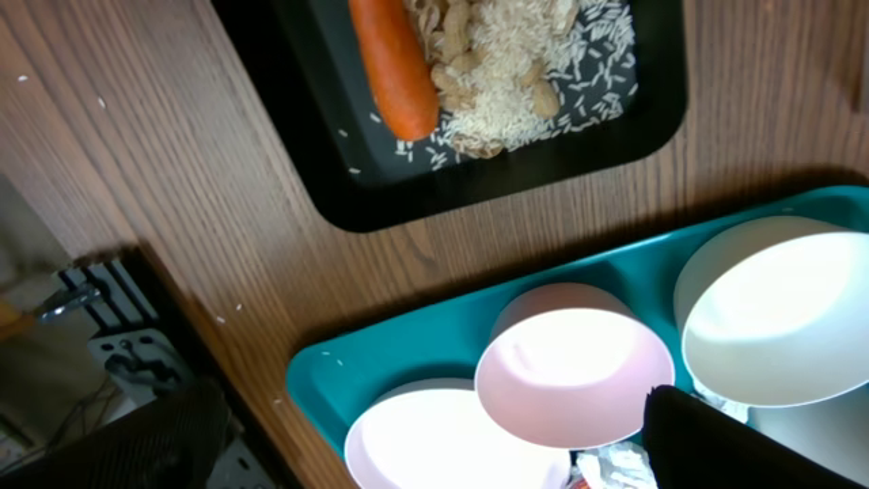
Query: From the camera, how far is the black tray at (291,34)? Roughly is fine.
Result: about 23 cm
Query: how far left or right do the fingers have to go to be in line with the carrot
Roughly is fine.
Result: left by 2 cm
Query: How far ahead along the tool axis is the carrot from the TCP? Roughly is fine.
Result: about 15 cm
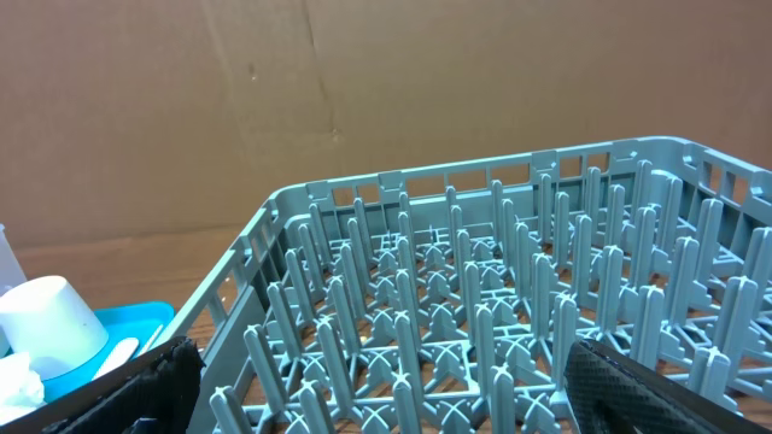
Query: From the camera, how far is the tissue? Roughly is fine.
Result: about 33 cm
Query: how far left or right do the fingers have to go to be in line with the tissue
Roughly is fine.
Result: left by 31 cm
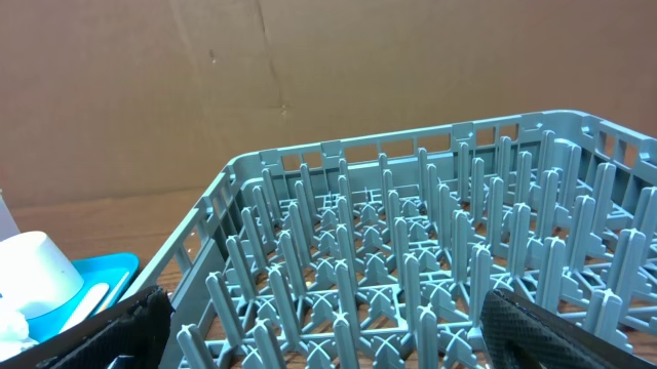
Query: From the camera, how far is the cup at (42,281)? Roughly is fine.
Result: about 38 cm
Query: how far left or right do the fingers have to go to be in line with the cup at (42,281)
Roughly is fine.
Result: left by 33 cm
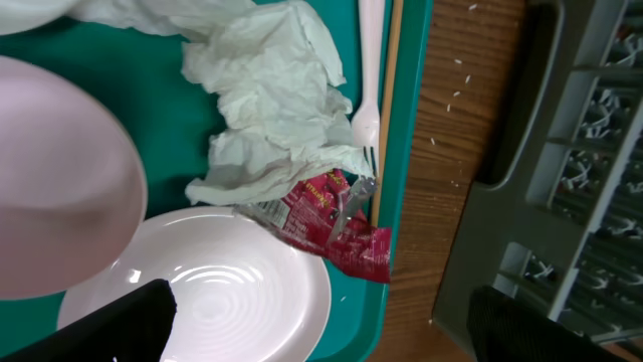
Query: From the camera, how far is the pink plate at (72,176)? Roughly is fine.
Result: about 20 cm
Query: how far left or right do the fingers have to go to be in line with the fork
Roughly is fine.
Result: right by 3 cm
